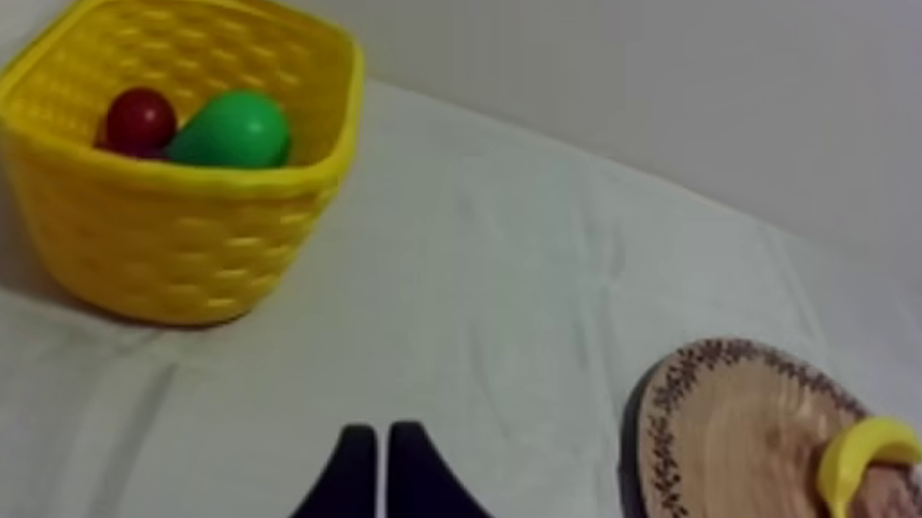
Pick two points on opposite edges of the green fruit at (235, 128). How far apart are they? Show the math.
Physical span ≈ 6.6 cm
Opposite edges: (185, 125), (288, 132)
Span in the image = sqrt((288 - 185)^2 + (132 - 125)^2) = 103 px
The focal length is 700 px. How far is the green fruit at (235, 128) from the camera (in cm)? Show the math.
Depth = focal length * physical span / span in the image = 700 * 6.6 / 103 = 44.9 cm
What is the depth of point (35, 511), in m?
0.272
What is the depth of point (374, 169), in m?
0.533
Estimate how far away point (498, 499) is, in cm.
33.1
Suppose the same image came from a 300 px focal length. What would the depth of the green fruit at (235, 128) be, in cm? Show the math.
Depth = focal length * physical span / span in the image = 300 * 6.6 / 103 = 19.2 cm
